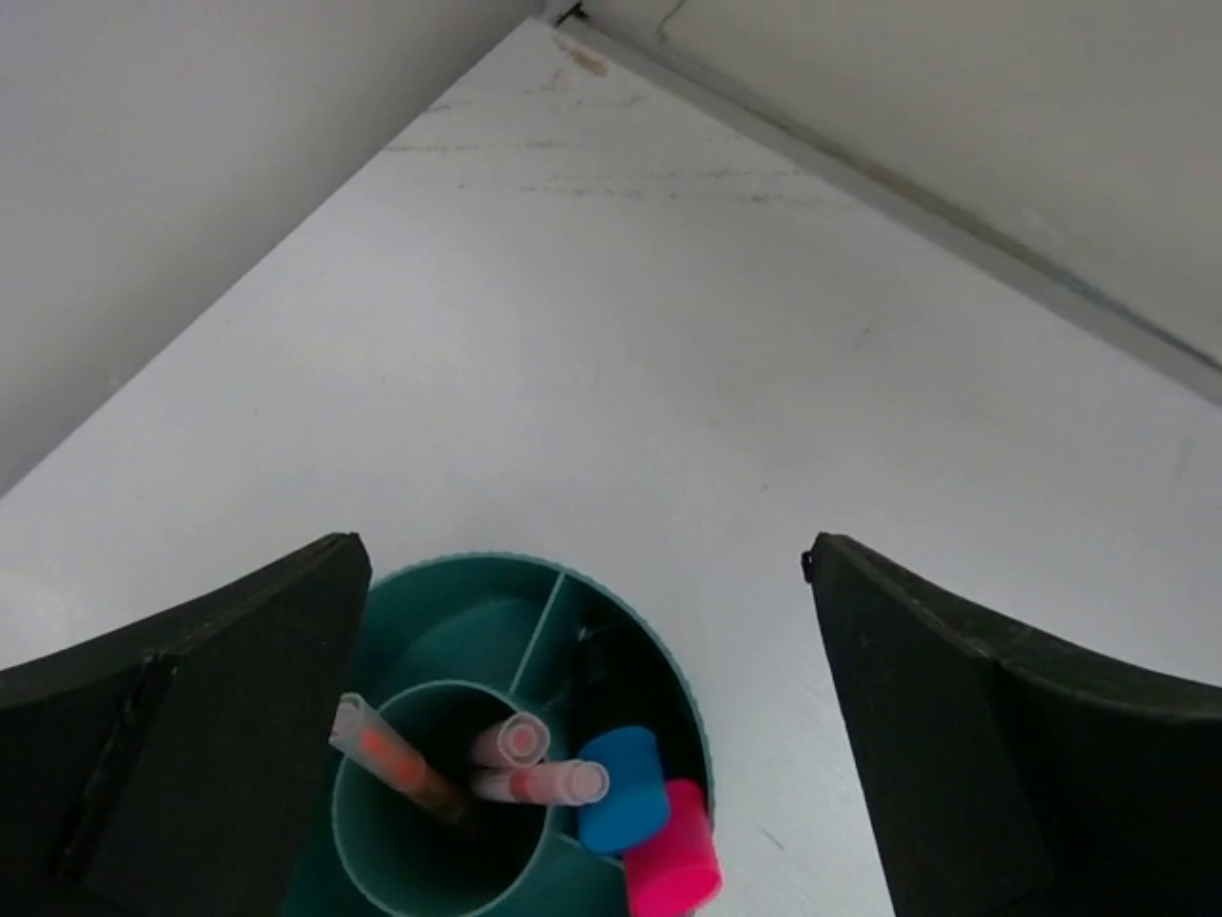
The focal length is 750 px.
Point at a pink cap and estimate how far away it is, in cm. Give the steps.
Pixel: (673, 870)
Endpoints: (625, 858), (712, 839)
Span in the image = √((712 - 625)² + (858 - 839)²) = 89 px
Actual span ≈ 2.4 cm
Depth = focal length · actual span / span in the image = 750 · 2.4 / 89 = 20.2 cm
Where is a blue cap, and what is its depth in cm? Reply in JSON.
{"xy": [634, 810], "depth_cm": 19.6}
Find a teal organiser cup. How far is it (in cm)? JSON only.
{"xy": [468, 639], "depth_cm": 31.7}
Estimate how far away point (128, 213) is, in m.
0.39
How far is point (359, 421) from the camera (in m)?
0.38
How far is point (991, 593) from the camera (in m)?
0.32
